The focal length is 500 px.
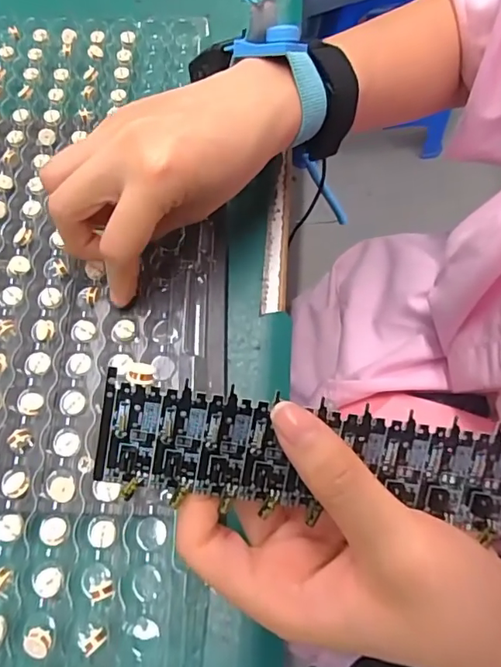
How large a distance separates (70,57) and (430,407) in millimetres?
331

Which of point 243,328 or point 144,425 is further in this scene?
point 243,328

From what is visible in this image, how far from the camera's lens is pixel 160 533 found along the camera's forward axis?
0.223m

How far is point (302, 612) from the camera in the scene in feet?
0.578

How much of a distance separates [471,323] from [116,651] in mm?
238

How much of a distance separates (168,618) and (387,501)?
111mm

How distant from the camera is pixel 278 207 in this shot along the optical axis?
11.84 inches

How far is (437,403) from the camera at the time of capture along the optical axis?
0.343 m

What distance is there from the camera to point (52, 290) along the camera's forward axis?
24.9cm

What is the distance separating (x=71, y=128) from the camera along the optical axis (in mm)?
287

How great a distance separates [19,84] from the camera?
292 millimetres

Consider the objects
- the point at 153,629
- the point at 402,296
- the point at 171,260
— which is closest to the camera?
the point at 153,629

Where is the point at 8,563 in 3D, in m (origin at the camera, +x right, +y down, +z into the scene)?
(-0.101, 0.093, 0.210)

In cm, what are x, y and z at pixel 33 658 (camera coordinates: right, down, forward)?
(-8.5, 12.3, 20.2)

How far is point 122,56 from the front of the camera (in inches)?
12.06

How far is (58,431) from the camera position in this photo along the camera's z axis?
23.0cm

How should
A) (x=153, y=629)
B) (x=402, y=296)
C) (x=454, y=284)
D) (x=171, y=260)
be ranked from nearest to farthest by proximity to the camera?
1. (x=153, y=629)
2. (x=171, y=260)
3. (x=454, y=284)
4. (x=402, y=296)

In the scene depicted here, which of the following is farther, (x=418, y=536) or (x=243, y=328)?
(x=243, y=328)

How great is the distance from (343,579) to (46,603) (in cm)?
12.0

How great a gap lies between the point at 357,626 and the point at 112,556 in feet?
0.327

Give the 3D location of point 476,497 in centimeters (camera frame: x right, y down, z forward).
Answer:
(7.8, 5.6, 19.7)

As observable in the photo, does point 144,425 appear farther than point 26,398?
No

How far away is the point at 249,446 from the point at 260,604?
50 mm
